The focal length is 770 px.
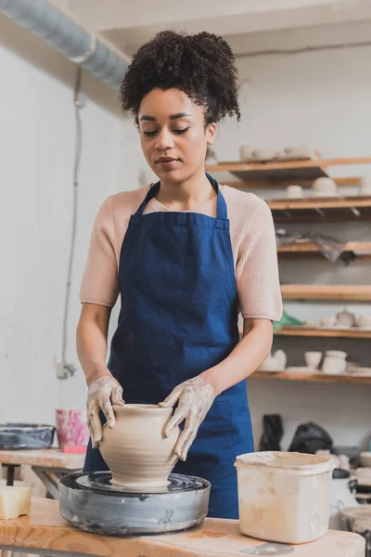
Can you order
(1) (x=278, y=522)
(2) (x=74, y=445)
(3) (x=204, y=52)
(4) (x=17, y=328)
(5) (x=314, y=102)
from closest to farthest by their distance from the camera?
(1) (x=278, y=522), (3) (x=204, y=52), (2) (x=74, y=445), (4) (x=17, y=328), (5) (x=314, y=102)

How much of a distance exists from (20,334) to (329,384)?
194cm

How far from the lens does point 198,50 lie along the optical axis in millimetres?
1823

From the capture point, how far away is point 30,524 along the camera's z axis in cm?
142

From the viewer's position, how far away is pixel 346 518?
11.9ft

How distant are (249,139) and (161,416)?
12.8 ft

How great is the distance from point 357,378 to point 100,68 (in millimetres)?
2346

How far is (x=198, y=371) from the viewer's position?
1781mm

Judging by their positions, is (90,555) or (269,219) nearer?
(90,555)

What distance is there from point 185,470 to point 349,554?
1.66ft

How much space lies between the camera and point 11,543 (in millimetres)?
1413

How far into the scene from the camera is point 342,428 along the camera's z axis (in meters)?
4.76

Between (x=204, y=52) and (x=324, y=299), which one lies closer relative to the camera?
(x=204, y=52)

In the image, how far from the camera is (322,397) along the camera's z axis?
4840 millimetres

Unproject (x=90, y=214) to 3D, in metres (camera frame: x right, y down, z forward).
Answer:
(-0.62, -0.41, 5.03)

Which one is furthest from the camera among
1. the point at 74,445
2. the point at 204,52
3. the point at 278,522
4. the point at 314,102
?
the point at 314,102

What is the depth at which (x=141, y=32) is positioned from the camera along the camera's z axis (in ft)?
15.9

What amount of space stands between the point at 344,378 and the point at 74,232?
1846mm

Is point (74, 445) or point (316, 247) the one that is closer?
point (74, 445)

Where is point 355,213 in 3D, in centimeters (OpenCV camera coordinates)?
(102, -39, 462)

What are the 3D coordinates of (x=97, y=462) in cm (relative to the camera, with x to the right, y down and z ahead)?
(-20, 42, 175)

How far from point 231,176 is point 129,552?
4.01 meters

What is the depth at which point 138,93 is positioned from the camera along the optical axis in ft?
5.99
